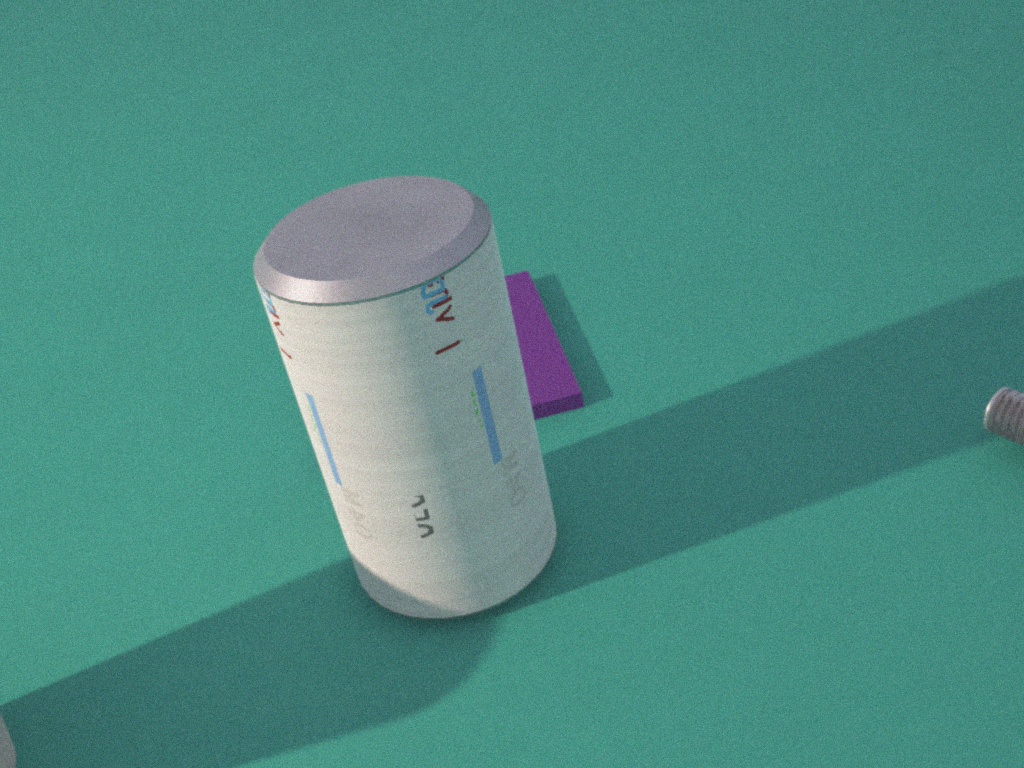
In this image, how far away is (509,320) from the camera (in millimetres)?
336

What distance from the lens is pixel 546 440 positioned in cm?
43.4

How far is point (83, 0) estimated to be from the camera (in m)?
1.09

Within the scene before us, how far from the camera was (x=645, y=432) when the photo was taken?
428mm

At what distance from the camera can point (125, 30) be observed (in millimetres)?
981

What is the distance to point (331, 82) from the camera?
78.9 centimetres

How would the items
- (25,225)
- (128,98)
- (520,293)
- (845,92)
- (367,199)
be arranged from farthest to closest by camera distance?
1. (128,98)
2. (25,225)
3. (845,92)
4. (520,293)
5. (367,199)

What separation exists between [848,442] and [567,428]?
3.90 inches

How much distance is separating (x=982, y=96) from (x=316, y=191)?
13.67 inches

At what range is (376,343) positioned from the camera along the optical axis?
307 mm

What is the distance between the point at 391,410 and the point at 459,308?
0.109ft

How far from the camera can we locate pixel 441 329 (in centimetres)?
31.0

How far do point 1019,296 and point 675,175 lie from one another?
18.8 cm

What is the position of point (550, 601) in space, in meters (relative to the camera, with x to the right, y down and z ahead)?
(0.012, 0.067, 0.368)

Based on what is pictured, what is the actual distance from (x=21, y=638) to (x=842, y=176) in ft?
1.30

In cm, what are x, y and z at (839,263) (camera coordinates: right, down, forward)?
(13.6, -5.0, 49.7)

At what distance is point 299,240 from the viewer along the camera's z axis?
32.4cm

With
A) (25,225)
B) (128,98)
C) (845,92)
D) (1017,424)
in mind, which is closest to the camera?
(1017,424)

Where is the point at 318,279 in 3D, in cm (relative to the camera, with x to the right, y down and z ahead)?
(-4.9, -2.6, 30.4)

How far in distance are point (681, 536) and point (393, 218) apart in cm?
13.9

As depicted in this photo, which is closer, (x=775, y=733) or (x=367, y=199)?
(x=775, y=733)

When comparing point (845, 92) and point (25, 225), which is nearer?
point (845, 92)
